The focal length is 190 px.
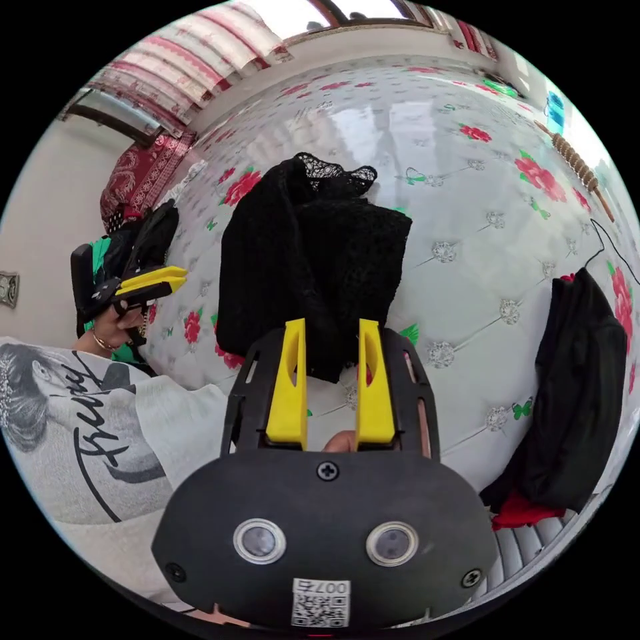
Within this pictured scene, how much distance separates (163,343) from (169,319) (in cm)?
8.8

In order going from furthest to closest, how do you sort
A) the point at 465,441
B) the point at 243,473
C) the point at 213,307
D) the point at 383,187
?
1. the point at 213,307
2. the point at 383,187
3. the point at 465,441
4. the point at 243,473

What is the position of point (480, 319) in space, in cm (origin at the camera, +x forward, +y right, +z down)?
(20.2, 21.6, -1.3)

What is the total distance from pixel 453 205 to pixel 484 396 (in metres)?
0.301

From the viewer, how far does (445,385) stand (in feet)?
0.686

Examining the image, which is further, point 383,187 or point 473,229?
point 383,187

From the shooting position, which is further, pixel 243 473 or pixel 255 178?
pixel 255 178

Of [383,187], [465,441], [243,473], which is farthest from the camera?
[383,187]

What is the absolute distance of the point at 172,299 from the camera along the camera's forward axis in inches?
19.81

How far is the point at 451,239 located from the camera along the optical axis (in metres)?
0.227

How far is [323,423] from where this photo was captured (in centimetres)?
26.5

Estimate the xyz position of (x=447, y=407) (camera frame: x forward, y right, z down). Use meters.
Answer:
(0.203, 0.167, 0.104)

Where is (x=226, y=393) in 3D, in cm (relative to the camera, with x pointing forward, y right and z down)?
(34.4, -19.7, 13.2)

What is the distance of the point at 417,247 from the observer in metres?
0.246

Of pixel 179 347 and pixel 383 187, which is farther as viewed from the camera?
pixel 179 347

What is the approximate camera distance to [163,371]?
475mm

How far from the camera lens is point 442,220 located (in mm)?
234

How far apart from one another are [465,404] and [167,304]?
32.25 inches

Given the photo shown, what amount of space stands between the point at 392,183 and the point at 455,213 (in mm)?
131

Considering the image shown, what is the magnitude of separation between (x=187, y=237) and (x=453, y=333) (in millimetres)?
819

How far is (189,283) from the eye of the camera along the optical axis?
467mm

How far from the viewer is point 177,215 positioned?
64.1cm

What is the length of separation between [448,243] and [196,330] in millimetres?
561
